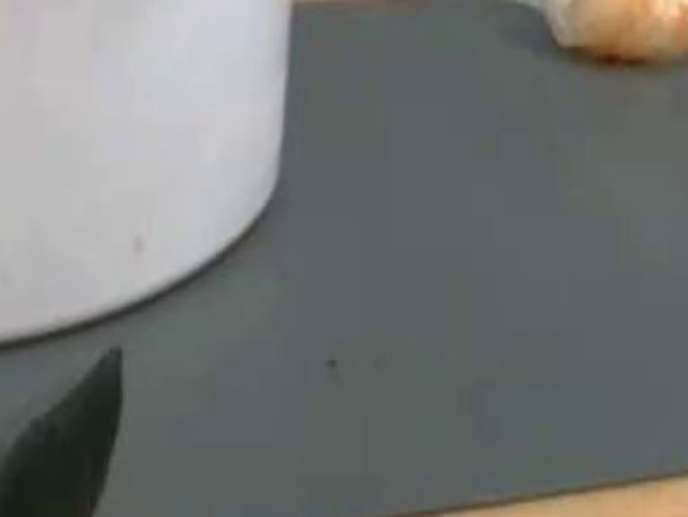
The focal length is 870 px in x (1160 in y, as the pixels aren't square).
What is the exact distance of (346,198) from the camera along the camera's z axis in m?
0.33

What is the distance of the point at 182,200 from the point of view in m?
0.27

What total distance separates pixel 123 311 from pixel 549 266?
13.7 cm

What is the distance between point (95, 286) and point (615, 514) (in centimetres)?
16.0

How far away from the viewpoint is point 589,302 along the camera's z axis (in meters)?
0.27

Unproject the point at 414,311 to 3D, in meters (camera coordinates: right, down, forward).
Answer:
(0.022, 0.012, 0.267)

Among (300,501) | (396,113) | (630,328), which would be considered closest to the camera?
(300,501)

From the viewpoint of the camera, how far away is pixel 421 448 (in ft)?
0.71

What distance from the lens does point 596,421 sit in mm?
222

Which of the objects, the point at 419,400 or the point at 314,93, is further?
the point at 314,93

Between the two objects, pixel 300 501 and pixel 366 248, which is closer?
pixel 300 501

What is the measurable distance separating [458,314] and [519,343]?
0.071ft

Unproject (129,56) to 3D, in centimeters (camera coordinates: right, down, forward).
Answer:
(-5.8, -4.0, 24.2)

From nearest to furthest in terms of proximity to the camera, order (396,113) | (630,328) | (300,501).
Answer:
1. (300,501)
2. (630,328)
3. (396,113)

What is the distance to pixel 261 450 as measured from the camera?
0.716 feet

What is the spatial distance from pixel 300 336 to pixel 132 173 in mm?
60

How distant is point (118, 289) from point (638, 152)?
212 mm

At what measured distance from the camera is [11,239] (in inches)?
9.85

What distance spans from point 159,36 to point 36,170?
43 millimetres

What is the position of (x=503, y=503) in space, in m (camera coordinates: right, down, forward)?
(0.038, 0.043, 0.200)

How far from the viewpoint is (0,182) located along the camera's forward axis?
0.794 feet

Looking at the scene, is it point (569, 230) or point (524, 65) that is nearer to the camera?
point (569, 230)

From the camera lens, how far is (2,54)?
0.744 feet
